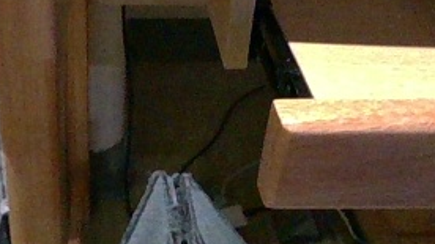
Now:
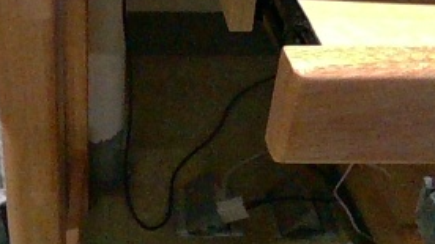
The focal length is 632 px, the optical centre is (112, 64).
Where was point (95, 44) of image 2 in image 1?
[96, 55]
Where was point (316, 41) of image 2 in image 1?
[305, 90]
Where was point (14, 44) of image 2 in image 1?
[17, 82]
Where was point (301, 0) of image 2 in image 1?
[293, 45]
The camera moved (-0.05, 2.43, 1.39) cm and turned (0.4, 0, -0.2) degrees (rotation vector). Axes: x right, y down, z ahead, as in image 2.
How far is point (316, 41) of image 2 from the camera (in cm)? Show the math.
Match in image 1: (305, 90)
Lens distortion: small
Corrected for the turn = (305, 90) rotated by (-0.4, 0, 0.2) degrees = (305, 95)
Disparity in y = 95 - 41 = 54 px
Pixels from centre = 95 - 64 = 31 px
Depth = (focal length * move down - pixels from centre * move ahead) / disparity = (632 * 2.43 - 31 * 1.39) / 54 = (1535.76 - 43.09) / 54 = 1492.67 / 54 = 27.6 cm
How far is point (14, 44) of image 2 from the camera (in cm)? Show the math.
Match in image 1: (17, 82)
Lens distortion: small
Corrected for the turn = (17, 82) rotated by (-0.4, 0, 0.2) degrees = (17, 86)
Disparity in y = 86 - 44 = 42 px
Pixels from centre = 86 - 64 = 22 px
Depth = (focal length * move down - pixels from centre * move ahead) / disparity = (632 * 2.43 - 22 * 1.39) / 42 = (1535.76 - 30.58) / 42 = 1505.18 / 42 = 35.8 cm
